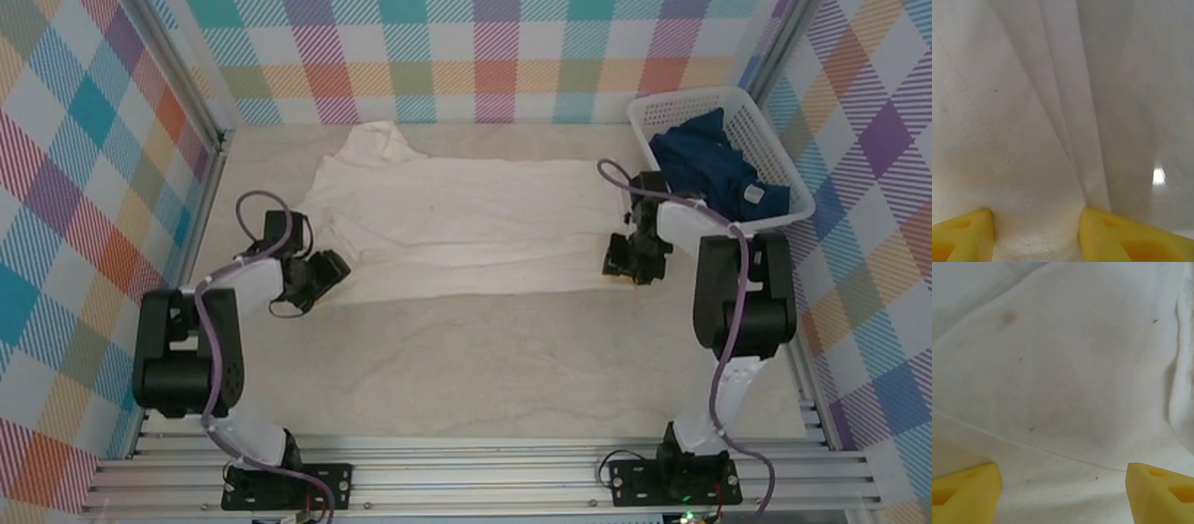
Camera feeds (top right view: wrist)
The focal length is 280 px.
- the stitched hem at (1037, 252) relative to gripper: 0 millimeters left; 9 millimeters down; 4 millimeters back
